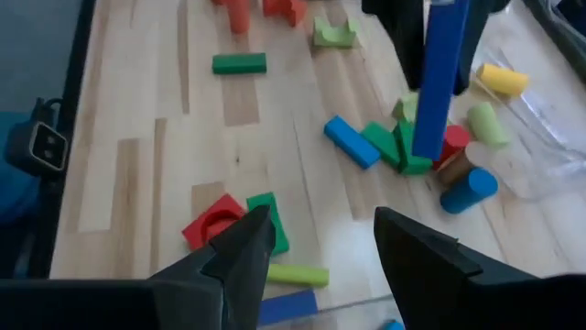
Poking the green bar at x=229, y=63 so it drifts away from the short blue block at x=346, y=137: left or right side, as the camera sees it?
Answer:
right
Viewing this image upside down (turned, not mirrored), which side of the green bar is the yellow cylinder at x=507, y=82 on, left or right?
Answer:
left
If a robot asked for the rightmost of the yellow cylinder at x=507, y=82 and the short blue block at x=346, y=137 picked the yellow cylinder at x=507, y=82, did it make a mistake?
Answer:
no
